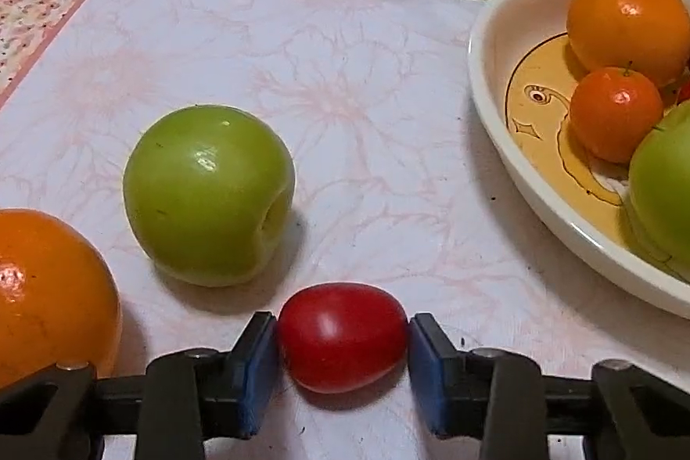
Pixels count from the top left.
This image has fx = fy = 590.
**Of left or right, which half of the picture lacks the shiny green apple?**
Right

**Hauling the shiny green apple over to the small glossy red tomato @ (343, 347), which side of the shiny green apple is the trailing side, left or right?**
Left

